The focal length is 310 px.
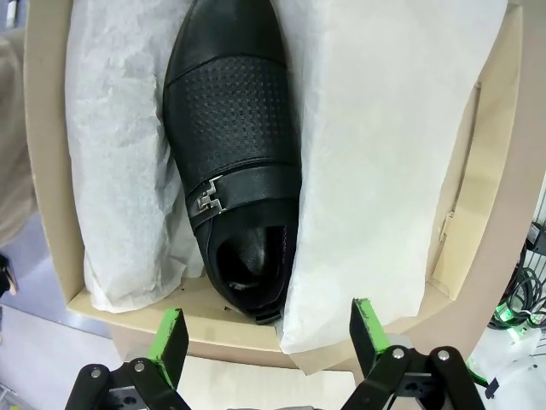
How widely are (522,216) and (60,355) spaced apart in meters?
2.989

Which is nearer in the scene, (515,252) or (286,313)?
(286,313)

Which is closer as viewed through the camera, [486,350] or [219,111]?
[219,111]

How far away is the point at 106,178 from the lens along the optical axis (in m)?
0.208

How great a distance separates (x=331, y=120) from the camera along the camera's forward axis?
0.166 m

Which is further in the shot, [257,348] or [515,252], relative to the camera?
[515,252]

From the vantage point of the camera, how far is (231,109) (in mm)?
176

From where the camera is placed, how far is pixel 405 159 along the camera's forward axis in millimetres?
213

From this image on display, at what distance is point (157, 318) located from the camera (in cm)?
26.7

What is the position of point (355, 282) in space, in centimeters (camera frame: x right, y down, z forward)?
(6.7, 5.6, 23.9)

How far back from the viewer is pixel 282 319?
0.240m

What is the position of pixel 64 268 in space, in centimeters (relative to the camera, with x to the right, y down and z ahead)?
(-19.3, 5.2, 24.0)

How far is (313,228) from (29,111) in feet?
0.724

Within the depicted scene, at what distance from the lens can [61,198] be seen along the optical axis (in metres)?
0.232

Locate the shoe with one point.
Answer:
[235, 171]

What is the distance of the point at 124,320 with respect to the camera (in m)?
0.258

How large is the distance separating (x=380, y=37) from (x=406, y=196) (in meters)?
0.126

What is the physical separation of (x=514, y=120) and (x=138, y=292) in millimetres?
438
